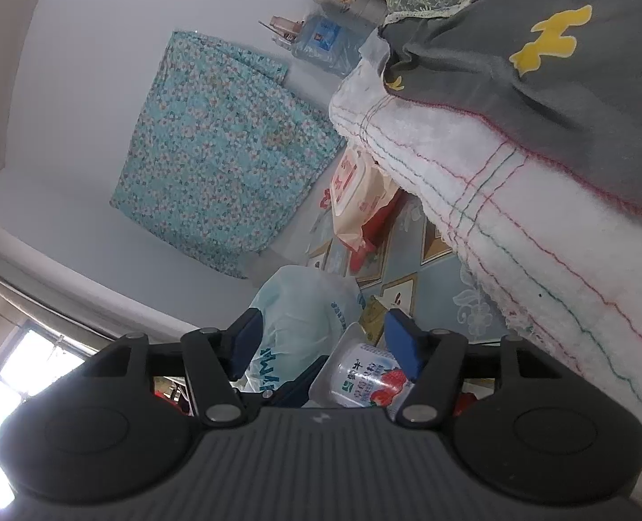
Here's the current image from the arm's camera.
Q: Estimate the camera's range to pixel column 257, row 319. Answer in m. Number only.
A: 0.12
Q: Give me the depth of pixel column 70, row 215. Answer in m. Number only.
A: 1.71
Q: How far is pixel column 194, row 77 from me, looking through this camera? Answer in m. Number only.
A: 1.53
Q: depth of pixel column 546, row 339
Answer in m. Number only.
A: 0.10
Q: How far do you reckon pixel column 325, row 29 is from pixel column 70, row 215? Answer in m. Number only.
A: 1.88
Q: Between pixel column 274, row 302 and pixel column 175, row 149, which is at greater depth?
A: pixel column 175, row 149
